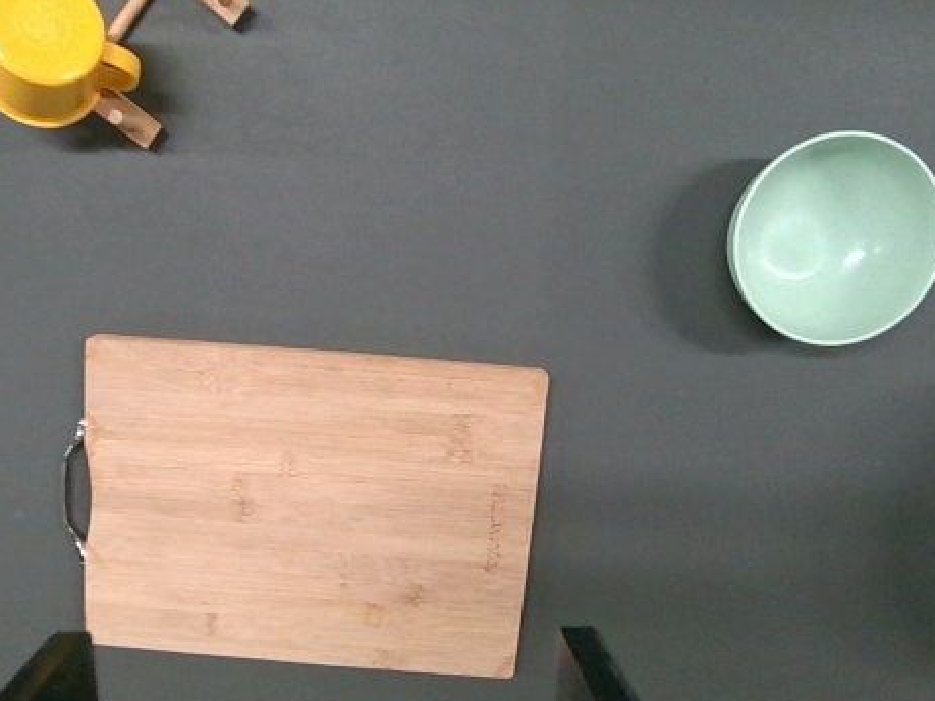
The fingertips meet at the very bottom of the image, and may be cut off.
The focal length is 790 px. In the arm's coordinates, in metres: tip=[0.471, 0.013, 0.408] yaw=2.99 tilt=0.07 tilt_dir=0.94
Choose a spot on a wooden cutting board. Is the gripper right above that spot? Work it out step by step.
Wooden cutting board: at (302, 504)
Where the gripper would land: (384, 382)
Error right in the picture ≈ -0.062 m
Error up in the picture ≈ -0.090 m
Picture right, in the arm's axes = (cos(yaw), sin(yaw)) = (cos(2.99), sin(2.99)) = (-0.989, 0.151)
Picture up, in the arm's axes = (-sin(yaw), cos(yaw)) = (-0.151, -0.989)
Move = error right × picture right + error up × picture up = -0.062 × (-0.989, 0.151) + (-0.090) × (-0.151, -0.989) = (0.075, 0.080) m
Target = tip + move = (0.471, 0.013) + (0.075, 0.080) = (0.546, 0.093) m
Distance to move = √(0.075² + 0.080²) = 0.110 m
Lined up (within 0.02 m)? 0.110 ≥ 0.02, so no
